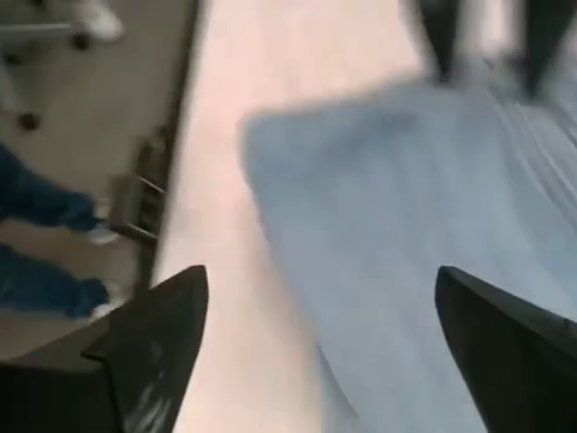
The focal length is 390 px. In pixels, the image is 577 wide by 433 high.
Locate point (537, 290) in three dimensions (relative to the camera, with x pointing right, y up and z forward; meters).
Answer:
(0.183, -0.054, 0.284)

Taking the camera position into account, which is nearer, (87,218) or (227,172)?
(227,172)

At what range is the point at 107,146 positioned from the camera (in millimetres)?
1435

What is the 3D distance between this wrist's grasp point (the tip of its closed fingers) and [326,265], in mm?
214

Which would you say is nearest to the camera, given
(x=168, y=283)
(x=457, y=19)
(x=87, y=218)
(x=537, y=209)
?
(x=168, y=283)

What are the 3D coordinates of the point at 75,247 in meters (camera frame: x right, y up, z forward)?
(-0.735, -0.106, 1.321)

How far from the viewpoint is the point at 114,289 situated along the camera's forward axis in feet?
4.077

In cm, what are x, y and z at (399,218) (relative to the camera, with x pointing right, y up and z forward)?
(9.1, -0.2, 32.0)

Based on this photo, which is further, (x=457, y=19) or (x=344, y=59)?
(x=344, y=59)

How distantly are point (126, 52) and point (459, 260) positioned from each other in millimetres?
1610

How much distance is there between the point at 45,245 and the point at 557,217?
1.498 m

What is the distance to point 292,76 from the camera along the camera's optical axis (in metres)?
0.377

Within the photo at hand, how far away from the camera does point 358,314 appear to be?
1.004 feet

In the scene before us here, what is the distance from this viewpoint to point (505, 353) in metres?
0.076

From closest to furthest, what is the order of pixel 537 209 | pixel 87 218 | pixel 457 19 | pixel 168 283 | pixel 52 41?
pixel 168 283, pixel 457 19, pixel 537 209, pixel 87 218, pixel 52 41

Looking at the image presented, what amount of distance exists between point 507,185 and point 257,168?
0.210 metres

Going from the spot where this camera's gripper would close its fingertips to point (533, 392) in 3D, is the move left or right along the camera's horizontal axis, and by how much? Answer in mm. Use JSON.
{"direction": "right", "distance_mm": 34}

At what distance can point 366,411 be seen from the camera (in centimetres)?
28.6

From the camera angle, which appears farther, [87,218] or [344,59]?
[87,218]

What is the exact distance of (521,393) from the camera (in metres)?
0.072

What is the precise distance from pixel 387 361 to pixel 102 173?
1.370m

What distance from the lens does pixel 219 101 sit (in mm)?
389

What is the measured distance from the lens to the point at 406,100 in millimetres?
345

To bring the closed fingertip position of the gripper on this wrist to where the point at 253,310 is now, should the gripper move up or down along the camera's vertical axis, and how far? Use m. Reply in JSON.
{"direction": "down", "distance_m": 0.060}

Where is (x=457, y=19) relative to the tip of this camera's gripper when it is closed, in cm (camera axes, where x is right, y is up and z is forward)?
(5.8, 9.8, 4.7)

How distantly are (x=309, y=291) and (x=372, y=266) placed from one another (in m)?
0.055

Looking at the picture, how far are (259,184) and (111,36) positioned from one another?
1537 millimetres
